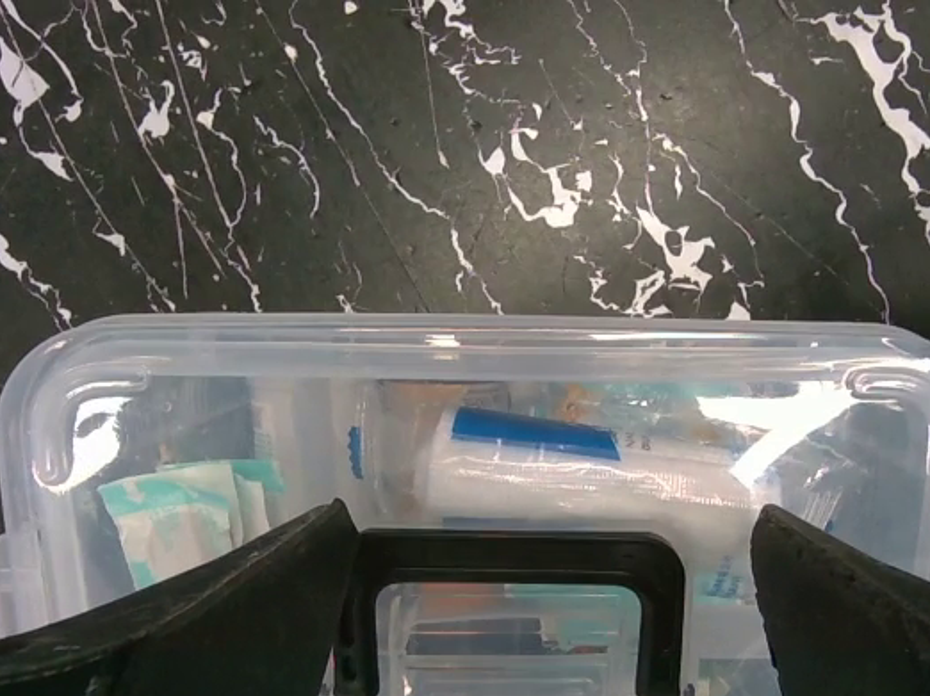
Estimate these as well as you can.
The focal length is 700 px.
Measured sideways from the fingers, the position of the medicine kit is eighty-seven millimetres left.
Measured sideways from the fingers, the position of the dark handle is nineteen millimetres right.
